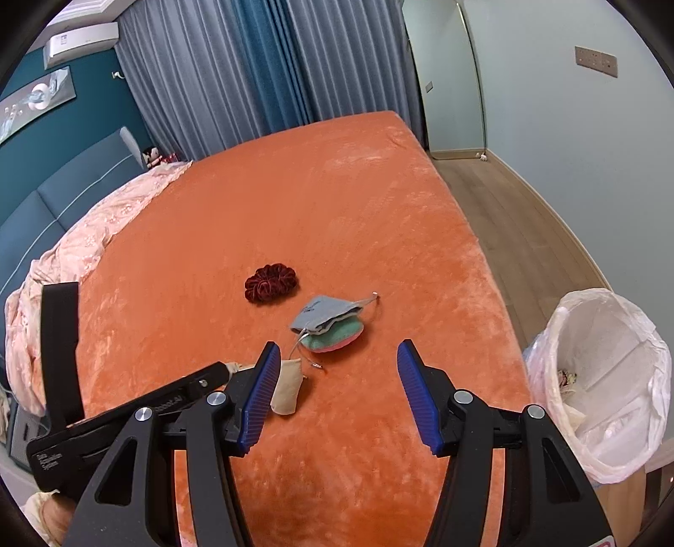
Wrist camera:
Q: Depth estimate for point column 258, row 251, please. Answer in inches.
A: That's 19.8 inches.
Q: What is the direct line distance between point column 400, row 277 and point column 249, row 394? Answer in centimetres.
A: Best guess: 31.6 centimetres.
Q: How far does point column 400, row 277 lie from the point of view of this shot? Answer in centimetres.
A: Roughly 36.8 centimetres from the viewpoint.
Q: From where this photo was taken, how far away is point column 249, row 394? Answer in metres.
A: I'd estimate 0.079 metres.
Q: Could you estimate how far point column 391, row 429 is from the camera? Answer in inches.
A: Point column 391, row 429 sits about 8.9 inches away.
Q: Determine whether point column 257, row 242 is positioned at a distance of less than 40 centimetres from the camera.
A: No.
